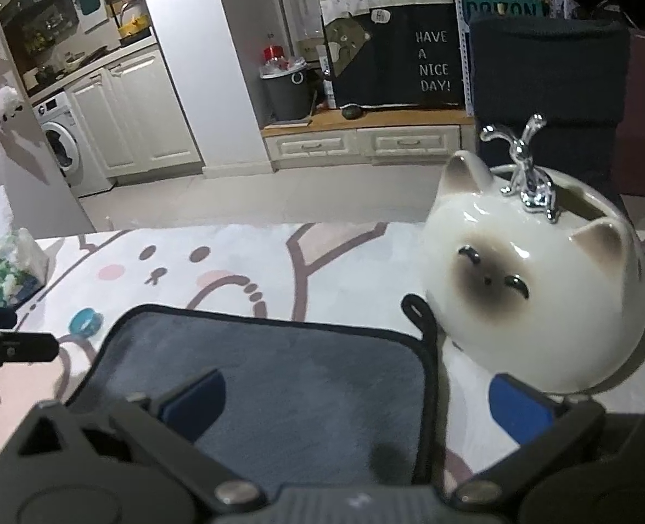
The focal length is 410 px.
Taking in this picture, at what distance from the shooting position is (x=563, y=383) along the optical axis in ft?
0.70

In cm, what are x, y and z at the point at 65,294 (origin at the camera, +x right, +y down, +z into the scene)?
(-33.4, 3.7, 45.3)

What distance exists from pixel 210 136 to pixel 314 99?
0.61 metres

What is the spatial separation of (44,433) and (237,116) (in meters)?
2.12

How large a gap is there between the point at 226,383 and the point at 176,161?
2326 millimetres

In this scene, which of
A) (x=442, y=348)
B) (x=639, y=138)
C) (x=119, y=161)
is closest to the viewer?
(x=442, y=348)

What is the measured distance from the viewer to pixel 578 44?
0.66 metres

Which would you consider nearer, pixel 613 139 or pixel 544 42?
pixel 544 42

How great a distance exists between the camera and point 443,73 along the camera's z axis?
1638mm

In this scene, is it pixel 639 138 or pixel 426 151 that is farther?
pixel 426 151

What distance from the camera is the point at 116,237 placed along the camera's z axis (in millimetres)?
519

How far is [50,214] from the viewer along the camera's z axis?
996mm

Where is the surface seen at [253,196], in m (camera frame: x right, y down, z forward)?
(-0.354, -0.335, 2.047)

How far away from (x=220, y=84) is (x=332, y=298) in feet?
6.18

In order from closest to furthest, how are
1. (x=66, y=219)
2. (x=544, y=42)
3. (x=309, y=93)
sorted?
(x=544, y=42) → (x=66, y=219) → (x=309, y=93)

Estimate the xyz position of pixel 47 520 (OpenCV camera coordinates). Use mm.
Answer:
(-42, 37, 41)

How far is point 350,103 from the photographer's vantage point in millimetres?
1901

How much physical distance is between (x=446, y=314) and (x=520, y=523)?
22.4 centimetres

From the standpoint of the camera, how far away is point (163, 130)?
7.285ft

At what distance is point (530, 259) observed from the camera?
0.649 ft

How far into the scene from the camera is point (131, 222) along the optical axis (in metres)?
2.20

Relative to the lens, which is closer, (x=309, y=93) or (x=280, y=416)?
(x=280, y=416)

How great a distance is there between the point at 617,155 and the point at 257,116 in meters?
1.70
